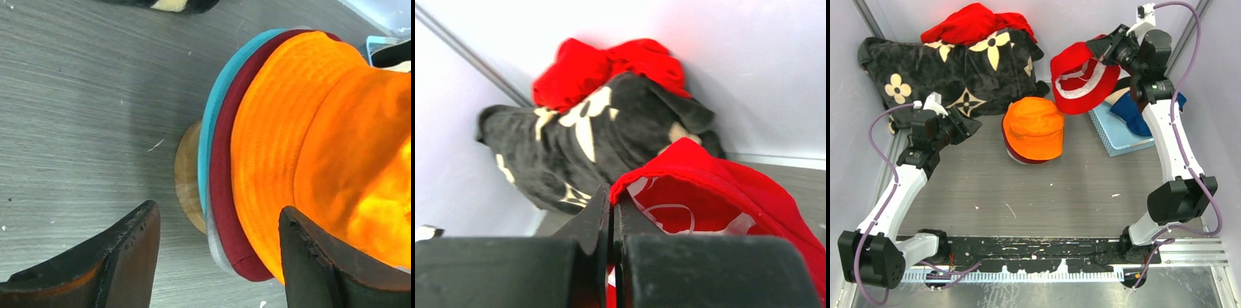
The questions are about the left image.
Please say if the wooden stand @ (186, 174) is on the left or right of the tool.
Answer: left
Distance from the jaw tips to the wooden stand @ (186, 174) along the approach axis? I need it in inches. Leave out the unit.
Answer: 6.1
